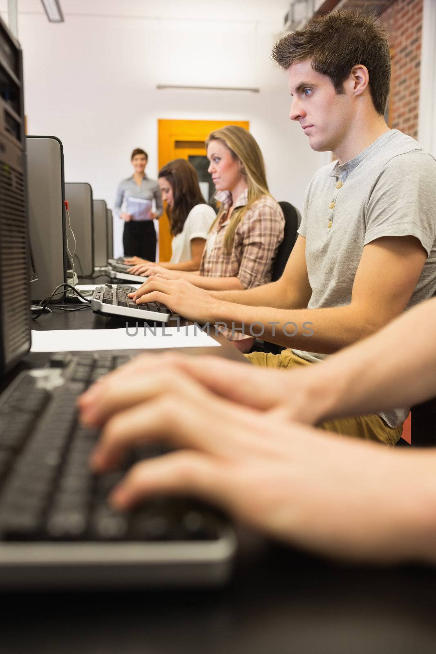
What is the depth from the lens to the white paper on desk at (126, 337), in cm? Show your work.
Edge pixels: (31, 341), (211, 337)
Real size across the line of sight ≈ 29.0 cm
Size in the image = √((211 − 31)² + (341 − 337)²) = 180 px
Focal length ≈ 540 px
Distance from the camera = focal length × real size ÷ size in the image = 540 × 29.0 ÷ 180 = 87.0 cm
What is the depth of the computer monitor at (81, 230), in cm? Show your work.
Edge pixels: (78, 182), (85, 278)
Real size across the line of sight ≈ 40.3 cm
Size in the image = √((85 − 78)² + (278 − 182)²) = 96 px
Distance from the camera = focal length × real size ÷ size in the image = 540 × 40.3 ÷ 96 = 226.7 cm
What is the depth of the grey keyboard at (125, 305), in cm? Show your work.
Edge pixels: (91, 302), (170, 312)
Real size across the line of sight ≈ 15.2 cm
Size in the image = √((170 − 91)² + (312 − 302)²) = 80 px
Distance from the camera = focal length × real size ÷ size in the image = 540 × 15.2 ÷ 80 = 102.6 cm
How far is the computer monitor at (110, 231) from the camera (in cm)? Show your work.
Edge pixels: (109, 208), (110, 259)
Real size across the line of sight ≈ 38.1 cm
Size in the image = √((110 − 109)² + (259 − 208)²) = 51 px
Distance from the camera = focal length × real size ÷ size in the image = 540 × 38.1 ÷ 51 = 403.4 cm
